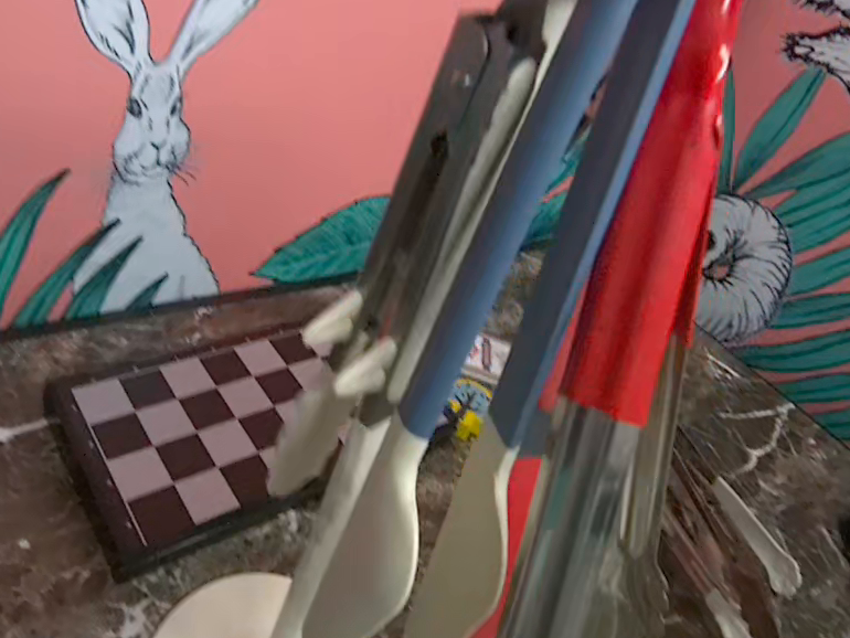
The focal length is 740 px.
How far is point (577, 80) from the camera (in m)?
0.174
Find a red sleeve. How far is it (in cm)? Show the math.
Position in the image: (644, 251)
Edges: (636, 159), (714, 189)
Size in the image = √((714 - 636)² + (189 - 159)²) = 84 px
Physical size ≈ 2.1 cm
Depth = focal length × physical size / size in the image = 740 × 2.1 / 84 = 18.5 cm
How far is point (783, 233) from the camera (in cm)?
87.3
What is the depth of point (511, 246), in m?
0.191
